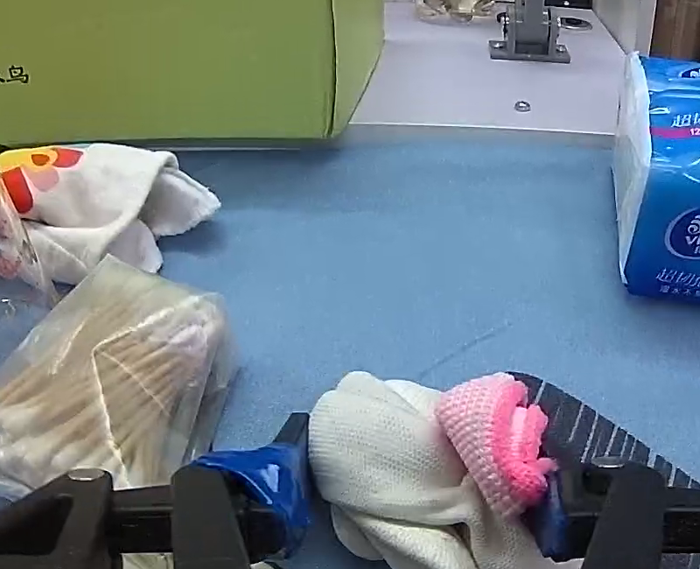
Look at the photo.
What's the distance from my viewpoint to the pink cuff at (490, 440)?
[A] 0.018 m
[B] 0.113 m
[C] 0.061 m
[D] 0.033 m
[B] 0.113 m

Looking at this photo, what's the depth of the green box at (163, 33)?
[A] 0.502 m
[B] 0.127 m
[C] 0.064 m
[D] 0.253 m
[D] 0.253 m

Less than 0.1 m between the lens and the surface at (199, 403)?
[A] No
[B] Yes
[A] No

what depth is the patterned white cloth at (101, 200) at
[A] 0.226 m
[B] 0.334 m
[A] 0.226 m

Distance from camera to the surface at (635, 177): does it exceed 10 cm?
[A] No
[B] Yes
[B] Yes

